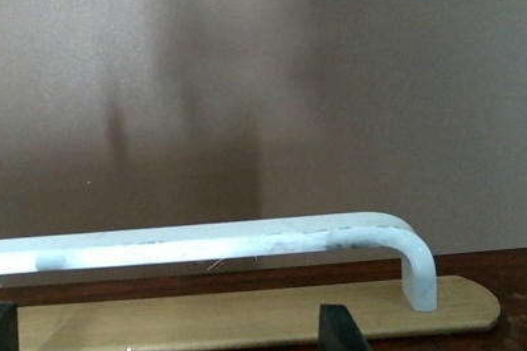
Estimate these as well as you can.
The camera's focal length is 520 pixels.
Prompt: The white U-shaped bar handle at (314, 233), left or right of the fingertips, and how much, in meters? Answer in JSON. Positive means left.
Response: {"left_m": -0.045}

